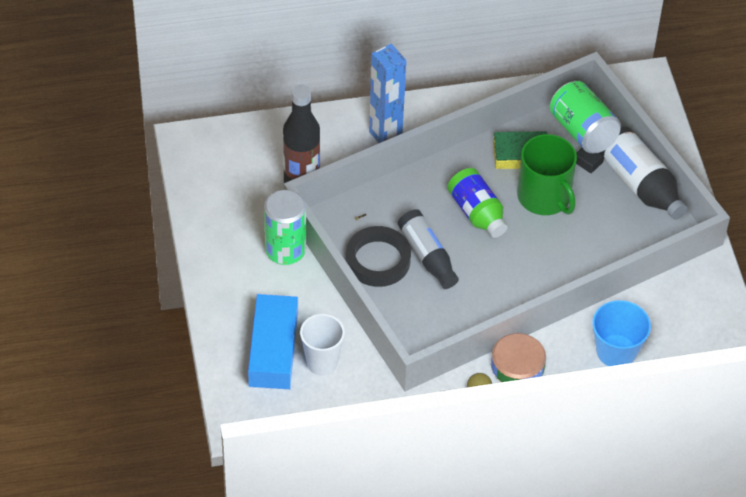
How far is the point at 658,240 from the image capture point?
380.9 centimetres

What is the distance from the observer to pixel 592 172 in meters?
3.89

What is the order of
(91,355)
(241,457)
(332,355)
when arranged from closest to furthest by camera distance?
(241,457)
(332,355)
(91,355)

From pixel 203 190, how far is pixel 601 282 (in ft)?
2.23

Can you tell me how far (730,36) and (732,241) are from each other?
54.7 cm

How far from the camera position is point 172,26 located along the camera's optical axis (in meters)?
3.87

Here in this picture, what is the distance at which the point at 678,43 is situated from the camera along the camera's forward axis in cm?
495.5

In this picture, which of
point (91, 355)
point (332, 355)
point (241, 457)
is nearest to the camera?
point (241, 457)

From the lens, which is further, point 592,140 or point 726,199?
point 726,199

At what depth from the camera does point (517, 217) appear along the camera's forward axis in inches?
150.80

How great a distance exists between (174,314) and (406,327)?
92.9cm

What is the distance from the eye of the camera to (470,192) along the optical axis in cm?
378.8

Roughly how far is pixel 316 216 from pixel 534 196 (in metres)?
0.36

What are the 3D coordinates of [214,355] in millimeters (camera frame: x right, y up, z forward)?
(-250, -168, 3660)

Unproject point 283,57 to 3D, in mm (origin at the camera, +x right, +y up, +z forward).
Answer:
(-154, 327, 3987)

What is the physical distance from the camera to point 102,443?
14.232 ft

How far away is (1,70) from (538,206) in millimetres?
1516

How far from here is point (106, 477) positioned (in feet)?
14.09

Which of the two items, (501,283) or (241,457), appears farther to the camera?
(501,283)

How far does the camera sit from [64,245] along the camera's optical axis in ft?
15.11

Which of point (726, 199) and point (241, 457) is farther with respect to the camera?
point (726, 199)

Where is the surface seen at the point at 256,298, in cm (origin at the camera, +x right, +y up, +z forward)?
(-18.3, -7.9, 366.9)

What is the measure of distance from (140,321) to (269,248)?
0.82m
